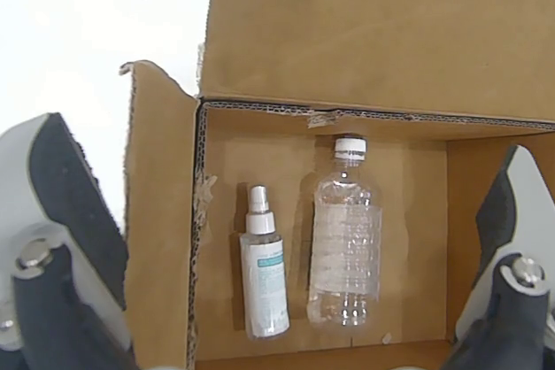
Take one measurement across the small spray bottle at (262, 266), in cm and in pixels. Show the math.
True size ~ 13.6 cm
Edges: (256, 185), (268, 336)
Size in the image = sqrt((268 - 256)**2 + (336 - 185)**2) = 151 px
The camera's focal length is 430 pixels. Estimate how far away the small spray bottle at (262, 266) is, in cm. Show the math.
Depth = focal length * true size / size in the image = 430 * 13.6 / 151 = 38.7 cm
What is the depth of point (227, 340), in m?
0.401
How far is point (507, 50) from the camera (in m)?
0.257
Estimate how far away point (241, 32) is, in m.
0.221
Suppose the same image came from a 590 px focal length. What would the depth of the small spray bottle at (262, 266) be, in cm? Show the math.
Depth = focal length * true size / size in the image = 590 * 13.6 / 151 = 53.1 cm
